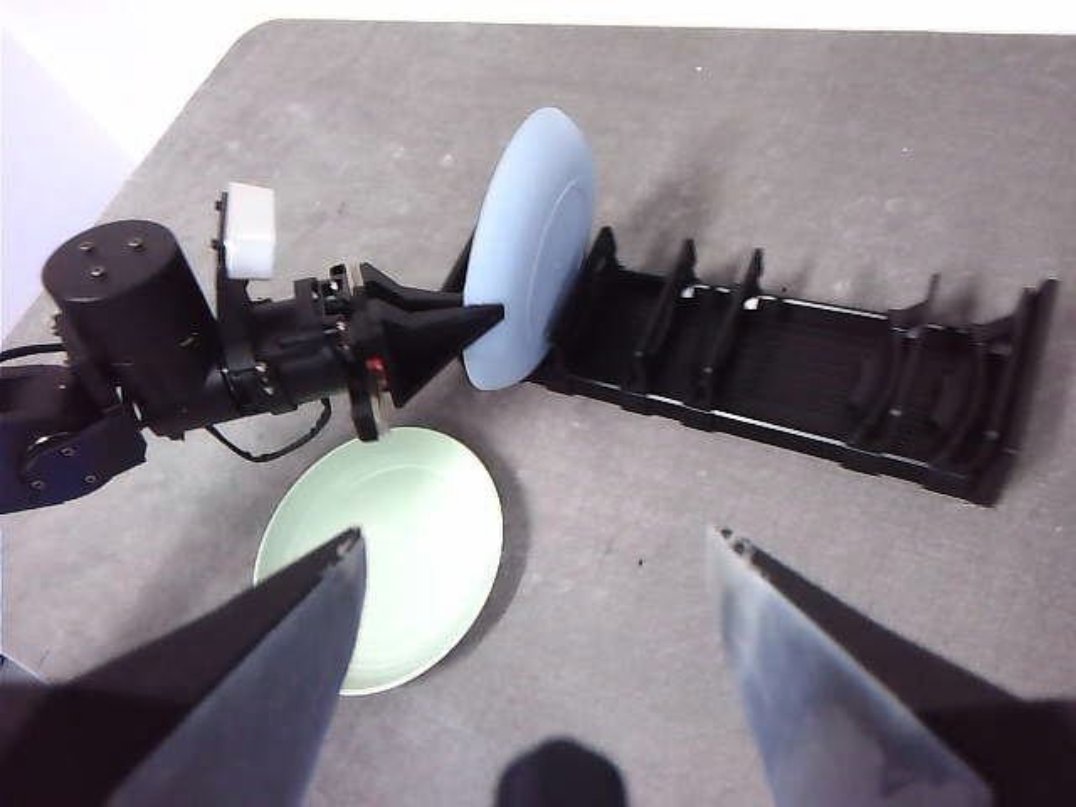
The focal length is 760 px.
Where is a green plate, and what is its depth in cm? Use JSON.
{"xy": [395, 555], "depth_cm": 57.6}
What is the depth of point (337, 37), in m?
0.942
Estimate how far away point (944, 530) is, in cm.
47.6
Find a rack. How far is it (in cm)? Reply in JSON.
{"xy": [791, 379], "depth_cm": 54.5}
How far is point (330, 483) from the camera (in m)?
0.609
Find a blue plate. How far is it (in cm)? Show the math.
Location: (530, 236)
Edge pixels: (480, 389), (570, 120)
Apparent size = sqrt((570 - 480)^2 + (389 - 120)^2) = 284 px
Actual size: about 19.1 cm
Depth = focal length * actual size / apparent size = 760 * 19.1 / 284 = 51.1 cm
